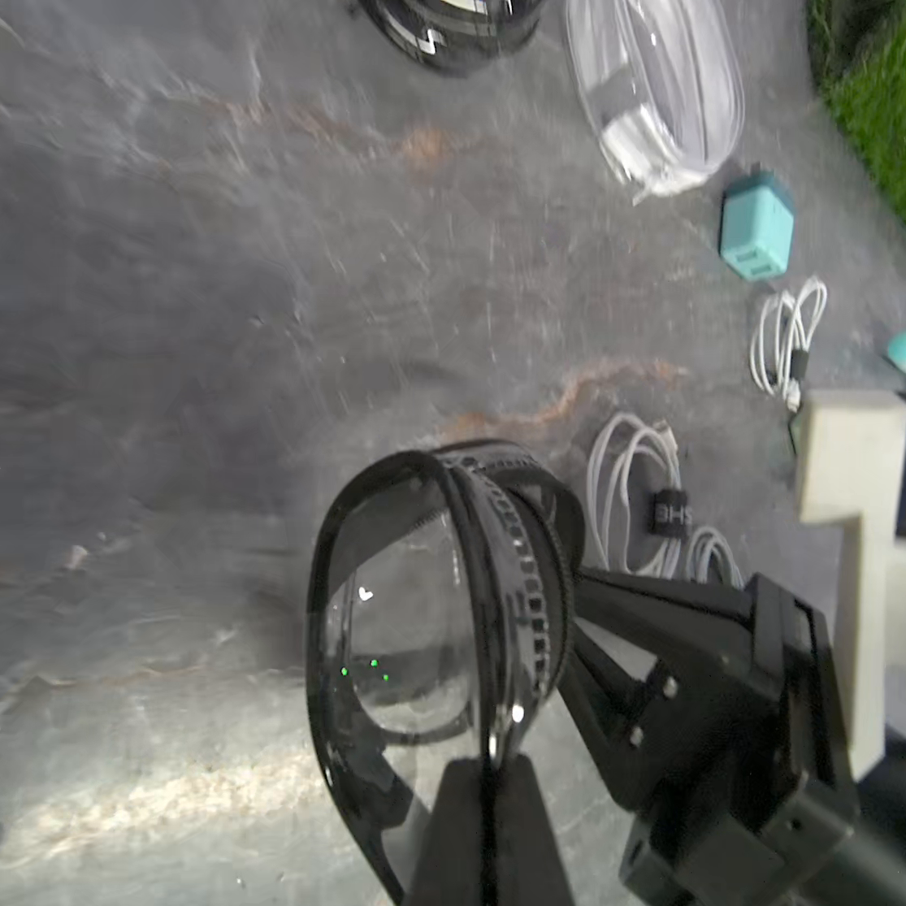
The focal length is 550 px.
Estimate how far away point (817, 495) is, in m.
0.135
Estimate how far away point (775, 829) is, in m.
0.125
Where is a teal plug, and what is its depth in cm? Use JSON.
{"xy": [756, 210], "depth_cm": 32.0}
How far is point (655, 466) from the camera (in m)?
0.298
